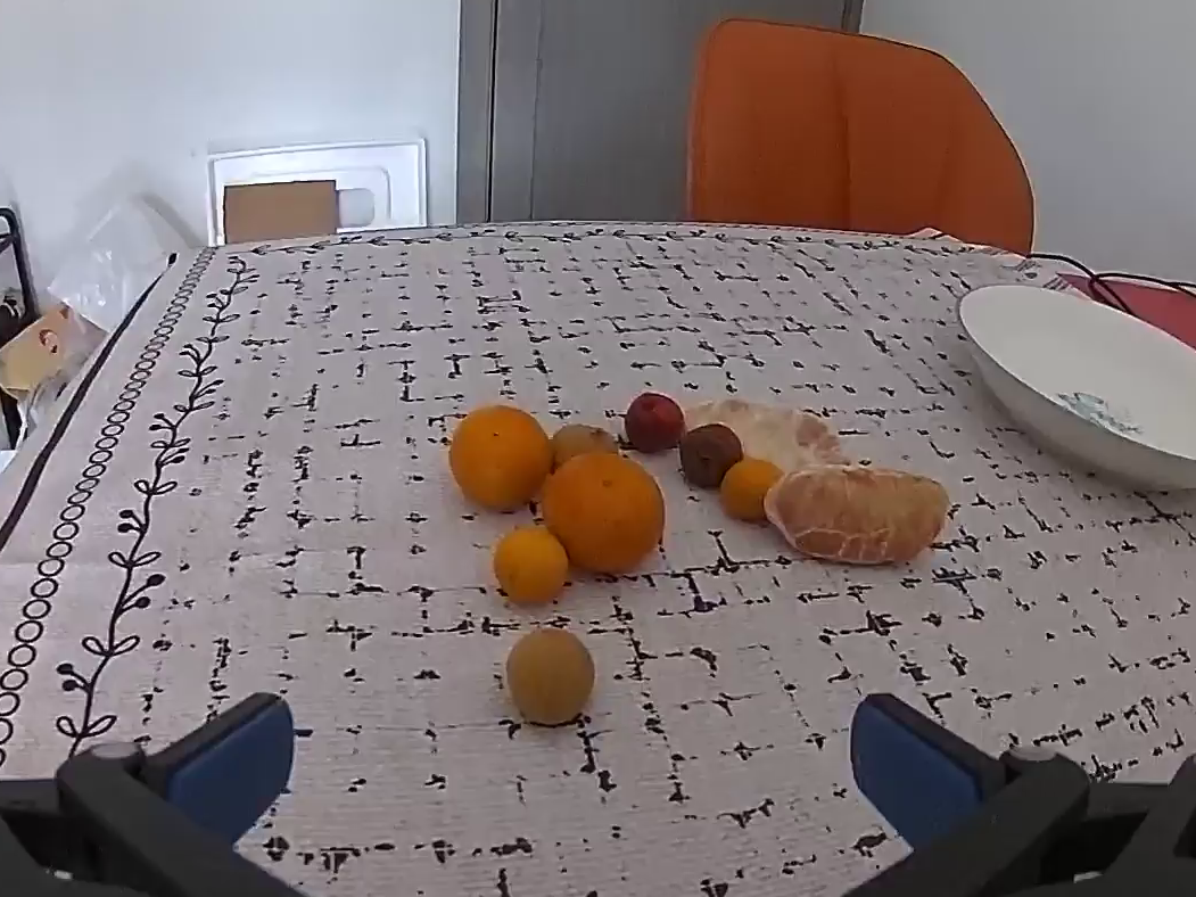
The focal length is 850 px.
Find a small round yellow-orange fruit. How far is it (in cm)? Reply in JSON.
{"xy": [500, 457], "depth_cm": 31.1}
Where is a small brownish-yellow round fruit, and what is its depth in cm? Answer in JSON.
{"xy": [550, 677], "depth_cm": 23.9}
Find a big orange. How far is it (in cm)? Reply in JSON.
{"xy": [600, 503], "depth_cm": 28.5}
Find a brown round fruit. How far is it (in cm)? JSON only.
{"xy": [708, 452], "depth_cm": 33.9}
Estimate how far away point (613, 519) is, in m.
0.28
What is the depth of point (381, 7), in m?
1.48
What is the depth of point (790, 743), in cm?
24.1
